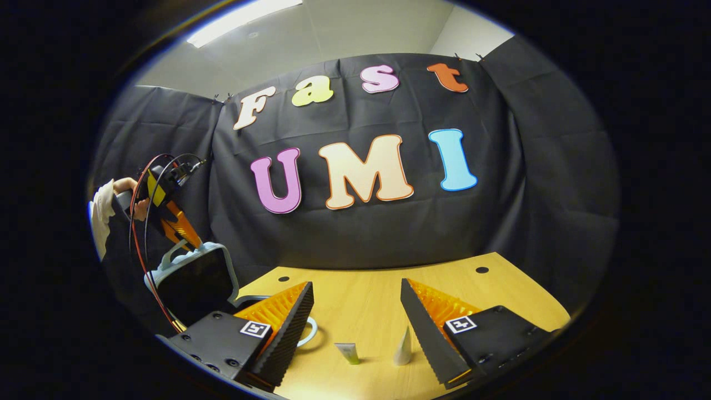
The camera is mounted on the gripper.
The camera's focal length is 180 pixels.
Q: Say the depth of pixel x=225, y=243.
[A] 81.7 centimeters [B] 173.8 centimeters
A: A
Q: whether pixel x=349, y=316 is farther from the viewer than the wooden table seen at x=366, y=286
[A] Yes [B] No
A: B
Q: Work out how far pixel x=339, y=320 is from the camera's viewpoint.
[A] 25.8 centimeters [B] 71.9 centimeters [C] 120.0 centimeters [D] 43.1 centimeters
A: D
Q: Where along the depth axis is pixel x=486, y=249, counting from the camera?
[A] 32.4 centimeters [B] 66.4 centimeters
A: B
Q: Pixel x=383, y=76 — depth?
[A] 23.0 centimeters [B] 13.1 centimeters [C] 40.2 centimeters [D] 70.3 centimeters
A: D
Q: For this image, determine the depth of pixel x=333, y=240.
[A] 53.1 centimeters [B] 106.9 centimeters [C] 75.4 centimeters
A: C
